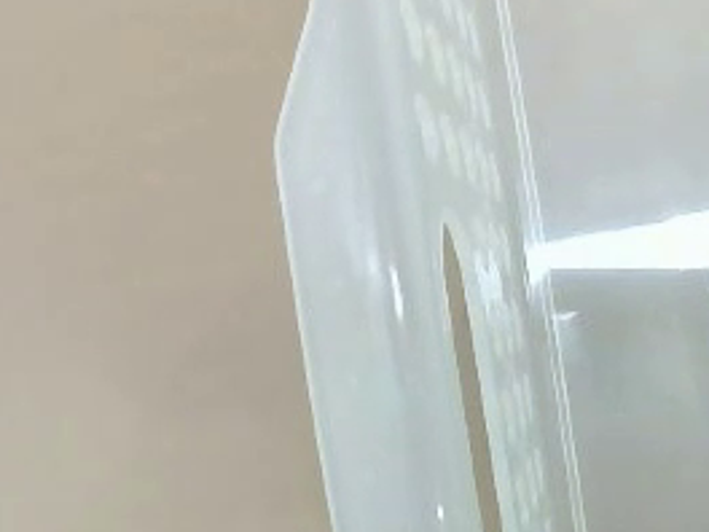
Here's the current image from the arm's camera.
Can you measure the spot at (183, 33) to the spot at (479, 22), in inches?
Roughly 3.3 inches in a straight line.

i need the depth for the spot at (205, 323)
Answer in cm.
23.3 centimetres or so.

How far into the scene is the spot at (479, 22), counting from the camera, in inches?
Somewhere near 7.5 inches.

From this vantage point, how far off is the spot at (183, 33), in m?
0.238 metres or so.

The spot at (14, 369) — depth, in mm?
The depth is 255 millimetres.

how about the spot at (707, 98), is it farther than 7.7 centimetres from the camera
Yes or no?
yes

